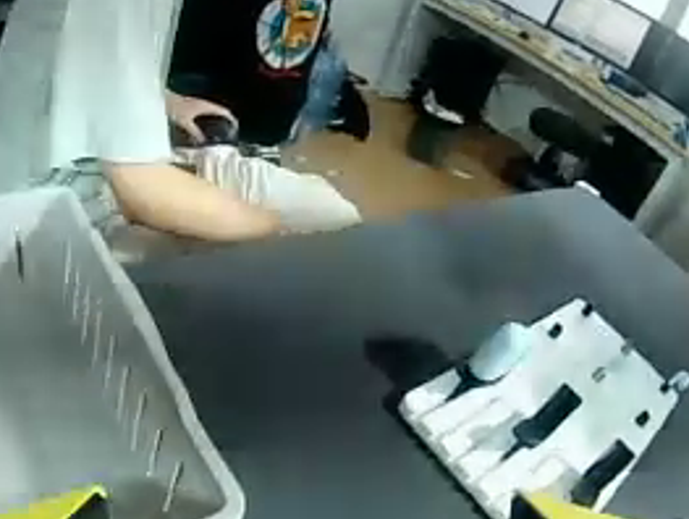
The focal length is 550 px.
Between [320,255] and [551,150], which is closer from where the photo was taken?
[320,255]

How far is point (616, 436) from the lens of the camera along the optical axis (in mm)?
406

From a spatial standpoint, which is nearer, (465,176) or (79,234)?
(79,234)

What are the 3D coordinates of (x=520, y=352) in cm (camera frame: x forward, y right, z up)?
(37.8, 12.7, -6.5)

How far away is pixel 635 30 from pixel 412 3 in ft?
3.871

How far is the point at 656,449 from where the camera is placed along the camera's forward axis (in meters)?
0.417

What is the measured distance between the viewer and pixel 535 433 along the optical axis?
349mm

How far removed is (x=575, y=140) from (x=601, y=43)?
726mm

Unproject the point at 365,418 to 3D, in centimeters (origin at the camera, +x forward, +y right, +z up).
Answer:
(35.2, 1.5, -10.4)

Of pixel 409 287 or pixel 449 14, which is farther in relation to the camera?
pixel 449 14

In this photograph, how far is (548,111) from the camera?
213.4 cm

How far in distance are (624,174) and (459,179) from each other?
76.2 centimetres

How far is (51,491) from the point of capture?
0.786 feet

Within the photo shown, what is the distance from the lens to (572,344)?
1.606 ft

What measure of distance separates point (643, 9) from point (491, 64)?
99.9cm

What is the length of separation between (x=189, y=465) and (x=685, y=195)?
2.854 metres

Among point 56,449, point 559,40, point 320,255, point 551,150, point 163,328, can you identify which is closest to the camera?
point 56,449

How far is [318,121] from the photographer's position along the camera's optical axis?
90.62 inches

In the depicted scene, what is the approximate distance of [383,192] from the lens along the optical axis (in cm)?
215.3

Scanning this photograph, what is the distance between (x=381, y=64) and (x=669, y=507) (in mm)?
2866

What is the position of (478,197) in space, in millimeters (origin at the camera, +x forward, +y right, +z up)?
(2402, 595, 277)

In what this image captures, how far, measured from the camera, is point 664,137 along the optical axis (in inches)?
75.11

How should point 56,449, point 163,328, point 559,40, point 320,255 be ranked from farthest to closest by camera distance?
point 559,40 > point 320,255 > point 163,328 > point 56,449
